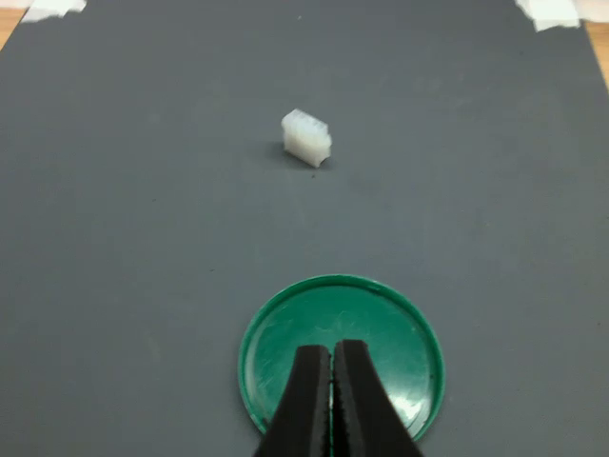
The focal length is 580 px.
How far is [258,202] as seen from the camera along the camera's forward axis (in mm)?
310

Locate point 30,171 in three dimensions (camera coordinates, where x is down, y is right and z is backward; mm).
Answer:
(-32, -153, -324)

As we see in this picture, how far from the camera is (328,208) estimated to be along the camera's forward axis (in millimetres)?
309

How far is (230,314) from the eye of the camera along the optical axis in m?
0.28

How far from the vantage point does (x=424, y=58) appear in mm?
375

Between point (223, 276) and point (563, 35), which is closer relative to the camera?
point (223, 276)

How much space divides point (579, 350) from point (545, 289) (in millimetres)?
32

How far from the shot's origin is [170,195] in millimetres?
314

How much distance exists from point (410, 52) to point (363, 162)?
10.0 centimetres

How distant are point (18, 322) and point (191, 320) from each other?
0.08 metres

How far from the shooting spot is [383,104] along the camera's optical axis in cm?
35.2

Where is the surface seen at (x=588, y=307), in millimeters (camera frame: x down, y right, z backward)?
(37, 132, -273)

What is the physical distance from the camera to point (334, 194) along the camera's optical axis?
314mm

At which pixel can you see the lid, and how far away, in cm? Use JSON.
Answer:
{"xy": [324, 312], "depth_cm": 27.8}

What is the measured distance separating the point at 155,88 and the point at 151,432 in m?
0.21

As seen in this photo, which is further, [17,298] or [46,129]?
[46,129]

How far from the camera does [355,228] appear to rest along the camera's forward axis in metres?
0.30

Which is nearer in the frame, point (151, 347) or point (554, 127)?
point (151, 347)
